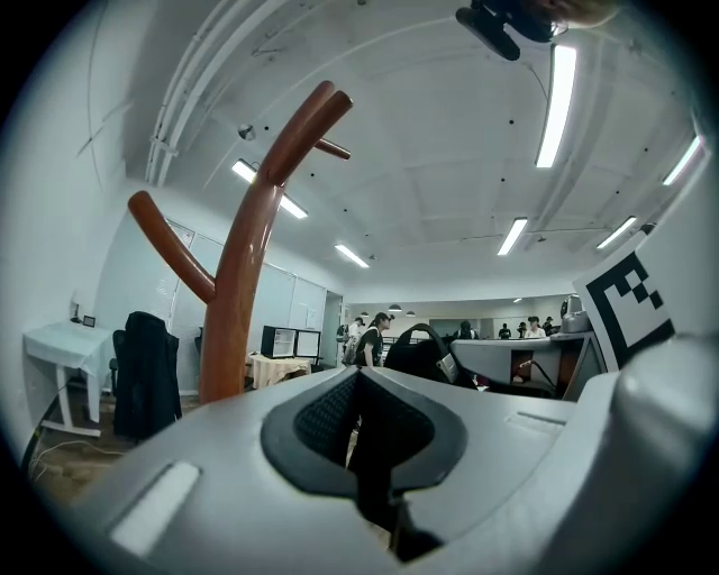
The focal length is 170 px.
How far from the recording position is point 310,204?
309.8 cm

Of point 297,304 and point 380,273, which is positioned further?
point 380,273

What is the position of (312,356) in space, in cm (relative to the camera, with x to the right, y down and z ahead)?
(-75.3, 118.2, 256.6)

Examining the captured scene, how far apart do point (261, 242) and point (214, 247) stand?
2.895m

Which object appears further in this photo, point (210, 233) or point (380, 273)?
point (380, 273)

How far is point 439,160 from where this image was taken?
2014mm

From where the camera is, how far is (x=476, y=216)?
2991mm

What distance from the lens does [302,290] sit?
3.682m

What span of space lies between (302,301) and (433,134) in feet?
12.372

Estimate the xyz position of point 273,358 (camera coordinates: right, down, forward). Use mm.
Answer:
(-1224, 1075, 2153)

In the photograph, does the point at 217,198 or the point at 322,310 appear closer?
the point at 217,198

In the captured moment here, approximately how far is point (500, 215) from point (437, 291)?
2.324 meters

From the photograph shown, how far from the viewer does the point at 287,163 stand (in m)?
0.116

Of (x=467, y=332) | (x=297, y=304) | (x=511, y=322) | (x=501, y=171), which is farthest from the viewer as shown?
(x=511, y=322)

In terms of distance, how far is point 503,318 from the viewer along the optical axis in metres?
4.377

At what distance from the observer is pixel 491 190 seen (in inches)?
90.15

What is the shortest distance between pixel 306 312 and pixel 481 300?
4250mm

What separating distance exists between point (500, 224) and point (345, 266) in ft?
14.209

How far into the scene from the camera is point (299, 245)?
3.633 m

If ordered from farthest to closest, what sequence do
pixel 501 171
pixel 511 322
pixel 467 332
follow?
pixel 511 322 → pixel 467 332 → pixel 501 171

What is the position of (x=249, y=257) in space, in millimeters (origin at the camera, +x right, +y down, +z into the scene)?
(-76, -18, 106)

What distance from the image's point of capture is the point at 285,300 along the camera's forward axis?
10.612ft

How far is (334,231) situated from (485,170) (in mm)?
3276
